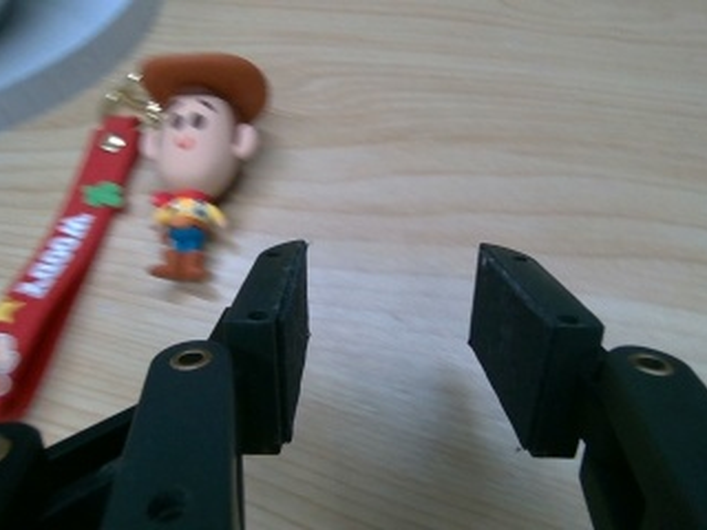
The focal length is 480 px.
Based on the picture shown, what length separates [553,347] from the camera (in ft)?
0.237

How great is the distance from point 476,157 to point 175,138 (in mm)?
96

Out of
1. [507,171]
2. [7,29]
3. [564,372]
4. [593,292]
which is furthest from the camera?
[7,29]

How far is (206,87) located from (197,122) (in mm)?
13

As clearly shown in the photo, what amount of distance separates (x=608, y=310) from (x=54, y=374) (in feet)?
0.497

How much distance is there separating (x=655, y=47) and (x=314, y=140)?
5.50 inches

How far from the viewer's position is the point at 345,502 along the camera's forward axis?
11.0cm

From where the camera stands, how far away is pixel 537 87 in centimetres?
17.9

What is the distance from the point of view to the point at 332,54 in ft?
0.638

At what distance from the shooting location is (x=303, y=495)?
0.363 feet

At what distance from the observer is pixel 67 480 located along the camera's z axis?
2.43 inches

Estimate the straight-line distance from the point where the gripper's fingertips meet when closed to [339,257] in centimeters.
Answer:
3.5

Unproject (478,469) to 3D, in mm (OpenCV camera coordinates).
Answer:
(29, 48, 112)

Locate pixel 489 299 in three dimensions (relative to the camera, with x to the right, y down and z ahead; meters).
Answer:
(0.027, 0.007, 0.095)

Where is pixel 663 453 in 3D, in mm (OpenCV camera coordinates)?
(34, 20, 52)

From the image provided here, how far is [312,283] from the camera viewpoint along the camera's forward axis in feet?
0.458

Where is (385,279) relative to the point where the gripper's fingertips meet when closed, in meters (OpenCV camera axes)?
(0.001, -0.002, 0.027)

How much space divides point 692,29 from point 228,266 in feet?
0.668

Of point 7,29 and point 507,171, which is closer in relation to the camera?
point 507,171

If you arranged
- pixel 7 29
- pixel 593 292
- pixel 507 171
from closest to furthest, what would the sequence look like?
pixel 593 292 → pixel 507 171 → pixel 7 29

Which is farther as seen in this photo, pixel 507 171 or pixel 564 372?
pixel 507 171

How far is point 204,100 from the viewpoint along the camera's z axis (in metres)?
0.145

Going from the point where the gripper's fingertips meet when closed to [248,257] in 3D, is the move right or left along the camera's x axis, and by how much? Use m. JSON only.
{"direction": "left", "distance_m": 0.040}

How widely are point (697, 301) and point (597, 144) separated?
0.199 ft

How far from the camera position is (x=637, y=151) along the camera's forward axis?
6.29 inches

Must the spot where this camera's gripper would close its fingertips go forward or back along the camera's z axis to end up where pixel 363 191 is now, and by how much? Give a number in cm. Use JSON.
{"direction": "forward", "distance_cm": 4.4}

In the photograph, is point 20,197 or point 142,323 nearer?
point 142,323
